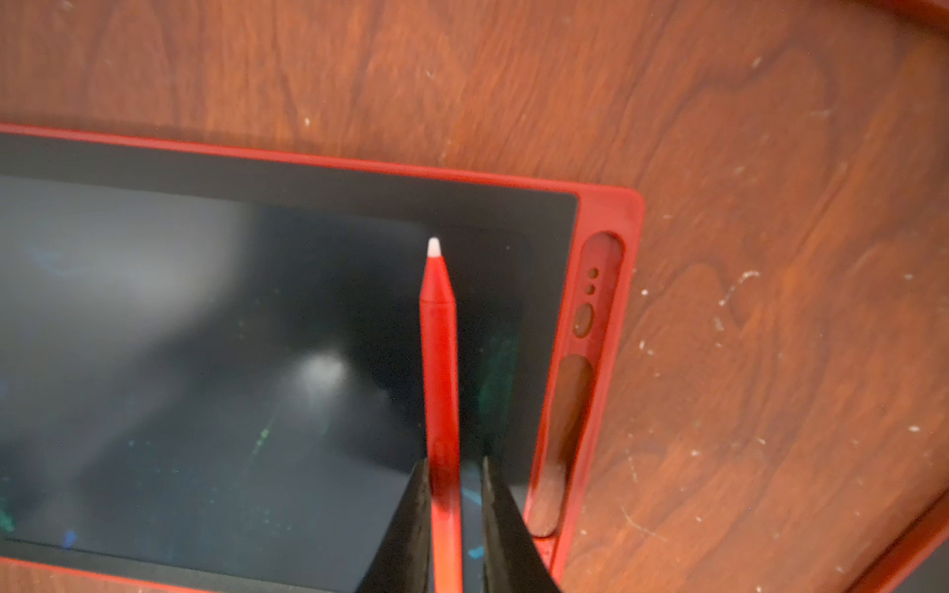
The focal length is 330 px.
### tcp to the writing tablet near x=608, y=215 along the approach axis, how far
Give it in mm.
About 15 millimetres

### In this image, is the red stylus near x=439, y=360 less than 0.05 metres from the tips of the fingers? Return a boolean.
True

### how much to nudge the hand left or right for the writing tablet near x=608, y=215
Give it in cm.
3.3 centimetres right

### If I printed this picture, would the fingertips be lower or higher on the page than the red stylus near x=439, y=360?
Lower

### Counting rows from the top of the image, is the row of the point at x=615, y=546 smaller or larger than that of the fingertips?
Larger

